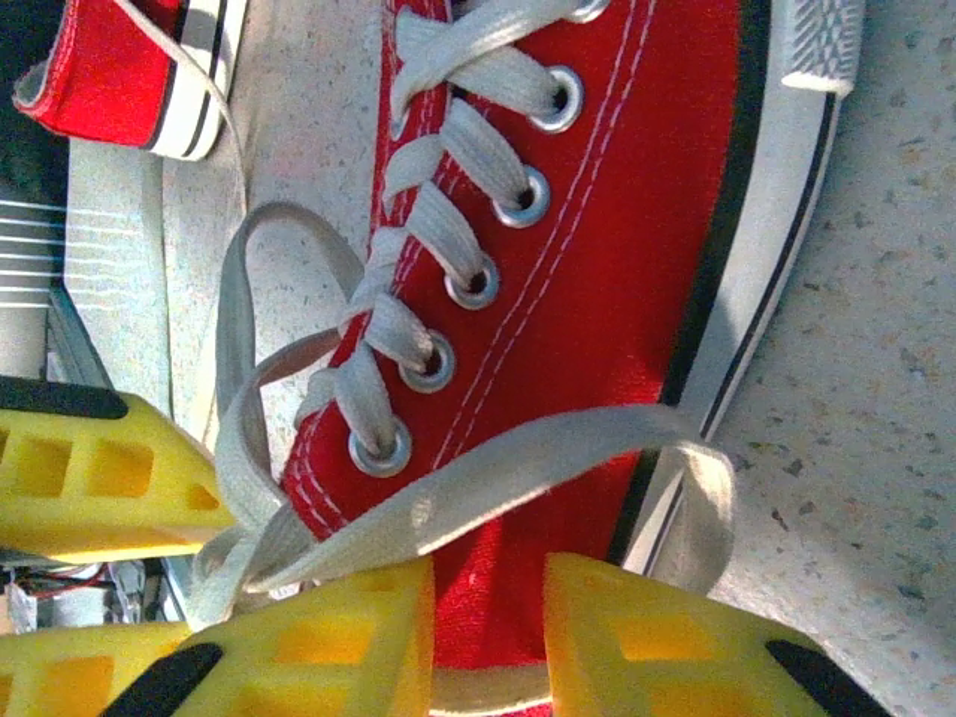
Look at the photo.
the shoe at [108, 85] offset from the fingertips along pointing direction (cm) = 20
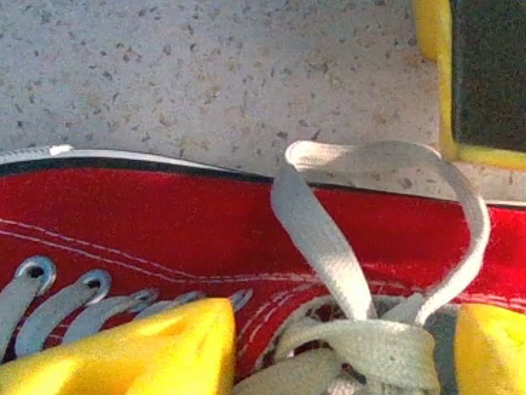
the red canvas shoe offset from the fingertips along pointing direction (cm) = 4
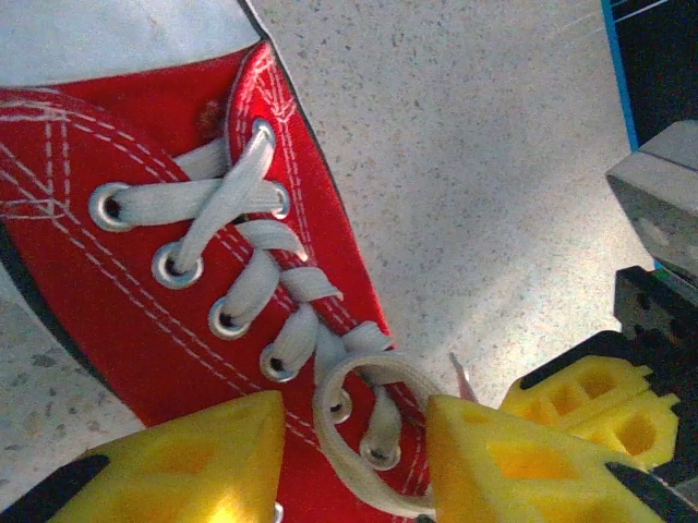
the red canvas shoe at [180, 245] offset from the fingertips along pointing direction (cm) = 1
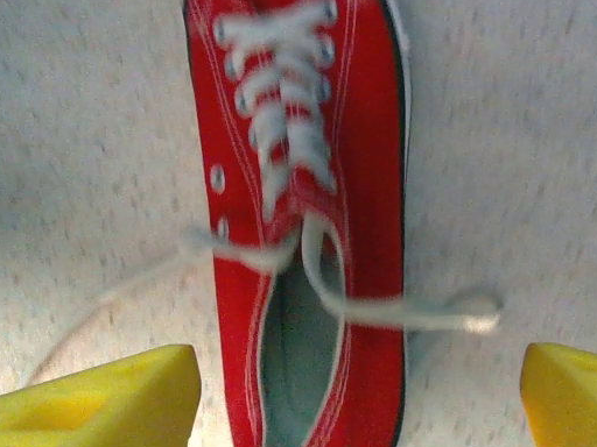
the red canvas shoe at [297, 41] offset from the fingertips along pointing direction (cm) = 11
